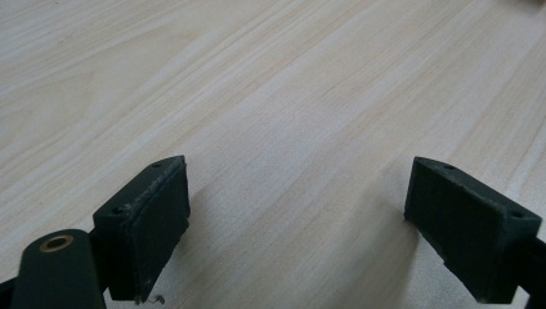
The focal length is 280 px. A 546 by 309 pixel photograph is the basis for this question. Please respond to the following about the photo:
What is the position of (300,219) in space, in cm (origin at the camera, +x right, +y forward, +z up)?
(1.0, 10.7, -2.5)

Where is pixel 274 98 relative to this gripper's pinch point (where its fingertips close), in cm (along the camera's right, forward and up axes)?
(-0.9, 2.0, 3.4)

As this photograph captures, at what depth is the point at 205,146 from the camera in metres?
0.121

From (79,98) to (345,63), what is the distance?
0.434ft

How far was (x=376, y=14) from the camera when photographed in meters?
0.163

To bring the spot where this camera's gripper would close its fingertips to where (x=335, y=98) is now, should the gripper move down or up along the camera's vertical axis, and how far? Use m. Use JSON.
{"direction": "up", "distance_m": 0.034}

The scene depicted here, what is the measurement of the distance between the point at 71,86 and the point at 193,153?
0.245 feet

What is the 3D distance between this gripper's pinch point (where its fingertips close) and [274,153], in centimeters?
1.3

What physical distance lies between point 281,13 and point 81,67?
0.366 ft

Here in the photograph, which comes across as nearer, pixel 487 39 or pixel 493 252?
pixel 493 252

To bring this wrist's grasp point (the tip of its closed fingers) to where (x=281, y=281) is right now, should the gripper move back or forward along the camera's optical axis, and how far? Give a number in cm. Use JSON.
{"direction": "back", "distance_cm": 1.7}

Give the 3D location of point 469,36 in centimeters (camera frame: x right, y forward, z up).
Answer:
(11.0, 15.5, 6.6)

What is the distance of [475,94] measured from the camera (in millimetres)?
135

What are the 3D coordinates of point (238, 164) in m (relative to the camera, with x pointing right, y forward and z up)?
(-0.014, 0.117, -0.004)

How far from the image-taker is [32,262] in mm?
48

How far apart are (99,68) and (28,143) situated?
4.8 centimetres

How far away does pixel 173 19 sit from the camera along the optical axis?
159 mm

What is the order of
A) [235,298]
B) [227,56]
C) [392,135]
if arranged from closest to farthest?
1. [235,298]
2. [392,135]
3. [227,56]

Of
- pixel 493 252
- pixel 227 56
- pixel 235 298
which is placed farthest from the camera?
pixel 227 56

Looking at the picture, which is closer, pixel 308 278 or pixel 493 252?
pixel 493 252

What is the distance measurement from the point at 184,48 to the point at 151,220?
114 millimetres

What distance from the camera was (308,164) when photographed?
118 mm

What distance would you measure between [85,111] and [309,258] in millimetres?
119

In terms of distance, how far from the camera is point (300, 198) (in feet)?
0.363

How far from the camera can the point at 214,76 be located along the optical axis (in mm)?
140

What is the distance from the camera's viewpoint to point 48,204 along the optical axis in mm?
109

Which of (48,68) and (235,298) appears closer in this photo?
(235,298)
